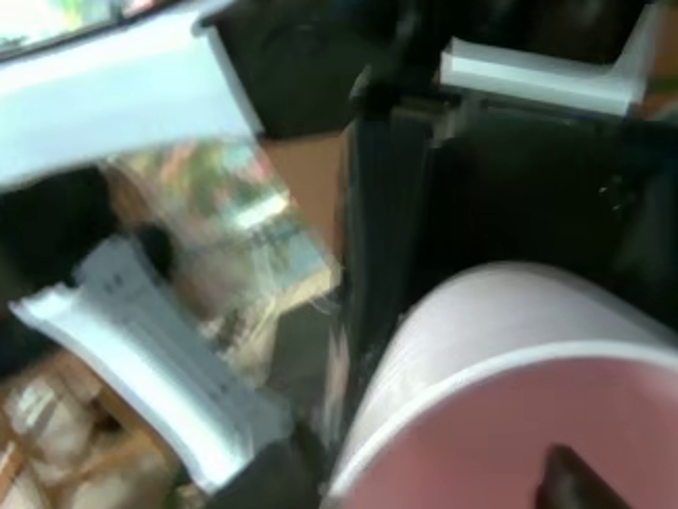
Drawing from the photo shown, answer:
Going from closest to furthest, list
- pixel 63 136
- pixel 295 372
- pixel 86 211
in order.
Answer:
1. pixel 63 136
2. pixel 86 211
3. pixel 295 372

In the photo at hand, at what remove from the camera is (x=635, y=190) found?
0.170m

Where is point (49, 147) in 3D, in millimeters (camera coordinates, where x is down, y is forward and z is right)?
(-54, 352, -143)

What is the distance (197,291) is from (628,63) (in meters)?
2.554

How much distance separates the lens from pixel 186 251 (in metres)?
2.555

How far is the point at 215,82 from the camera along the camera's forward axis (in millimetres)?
288

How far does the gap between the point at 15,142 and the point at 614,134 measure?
30.1 centimetres

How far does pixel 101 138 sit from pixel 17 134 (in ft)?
0.160

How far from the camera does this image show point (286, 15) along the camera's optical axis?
0.254 m

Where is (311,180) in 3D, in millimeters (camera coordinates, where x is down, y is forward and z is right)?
(-102, 934, -34)

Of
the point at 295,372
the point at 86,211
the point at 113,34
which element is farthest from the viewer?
the point at 295,372

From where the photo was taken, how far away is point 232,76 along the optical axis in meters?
0.282

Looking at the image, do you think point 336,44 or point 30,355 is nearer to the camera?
point 336,44

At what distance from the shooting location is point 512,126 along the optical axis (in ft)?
0.570

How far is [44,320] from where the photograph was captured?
440 mm

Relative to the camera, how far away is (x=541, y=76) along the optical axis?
0.564ft

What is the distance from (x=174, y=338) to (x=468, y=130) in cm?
33.4

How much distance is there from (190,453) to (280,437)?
63mm

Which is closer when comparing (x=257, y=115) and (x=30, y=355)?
(x=257, y=115)

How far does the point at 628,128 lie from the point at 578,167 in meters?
0.016

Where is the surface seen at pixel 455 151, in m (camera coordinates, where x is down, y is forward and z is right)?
(-0.028, 0.180, 0.032)

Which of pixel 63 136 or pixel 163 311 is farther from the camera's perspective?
pixel 163 311

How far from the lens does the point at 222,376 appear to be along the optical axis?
488mm
